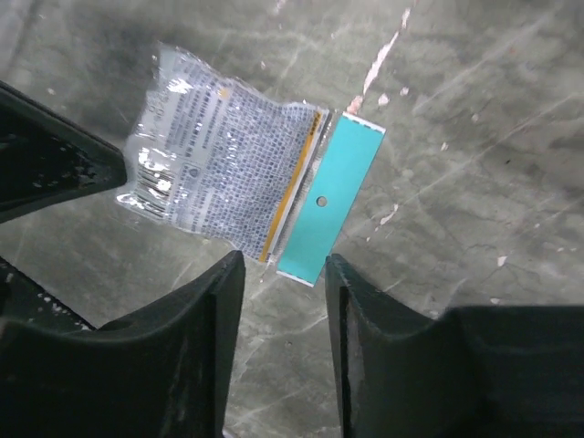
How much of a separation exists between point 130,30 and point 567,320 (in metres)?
0.200

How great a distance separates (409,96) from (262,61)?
0.064 m

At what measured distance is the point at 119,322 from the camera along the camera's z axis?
0.264 ft

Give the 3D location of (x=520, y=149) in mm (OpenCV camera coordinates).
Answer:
(84, -26, 135)

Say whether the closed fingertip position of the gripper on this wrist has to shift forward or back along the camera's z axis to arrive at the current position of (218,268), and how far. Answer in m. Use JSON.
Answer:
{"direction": "back", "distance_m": 0.023}

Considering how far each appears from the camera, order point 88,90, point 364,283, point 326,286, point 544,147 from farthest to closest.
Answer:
point 88,90 > point 326,286 > point 544,147 > point 364,283

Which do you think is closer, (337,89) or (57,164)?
(57,164)

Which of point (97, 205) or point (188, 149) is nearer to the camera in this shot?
point (188, 149)

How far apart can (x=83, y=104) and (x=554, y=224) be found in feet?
0.743

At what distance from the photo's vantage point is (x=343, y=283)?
10.6 centimetres

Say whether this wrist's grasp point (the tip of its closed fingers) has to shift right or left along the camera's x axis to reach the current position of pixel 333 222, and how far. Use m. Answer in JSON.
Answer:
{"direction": "right", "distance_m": 0.019}

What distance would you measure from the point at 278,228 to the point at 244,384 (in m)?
0.093

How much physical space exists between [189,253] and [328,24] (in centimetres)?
12.7

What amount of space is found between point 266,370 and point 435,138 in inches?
5.57

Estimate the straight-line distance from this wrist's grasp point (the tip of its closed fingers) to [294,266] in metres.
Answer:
0.023

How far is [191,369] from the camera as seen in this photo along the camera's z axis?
82mm

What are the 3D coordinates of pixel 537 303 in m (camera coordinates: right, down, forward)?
(0.097, 0.035, 0.145)

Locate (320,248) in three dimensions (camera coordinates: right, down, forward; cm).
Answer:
(1.0, 1.5, 16.5)

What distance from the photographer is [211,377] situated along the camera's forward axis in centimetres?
9.9

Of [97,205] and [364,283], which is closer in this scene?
[364,283]

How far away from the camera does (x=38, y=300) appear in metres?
0.226

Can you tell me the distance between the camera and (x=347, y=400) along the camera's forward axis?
3.62 inches

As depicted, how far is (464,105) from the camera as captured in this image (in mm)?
137

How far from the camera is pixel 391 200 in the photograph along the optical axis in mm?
153

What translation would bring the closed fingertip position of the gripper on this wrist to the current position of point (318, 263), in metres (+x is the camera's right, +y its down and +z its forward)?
(0.012, 0.005, 0.018)

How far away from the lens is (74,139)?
126mm

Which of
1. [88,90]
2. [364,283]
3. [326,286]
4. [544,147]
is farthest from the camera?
[88,90]
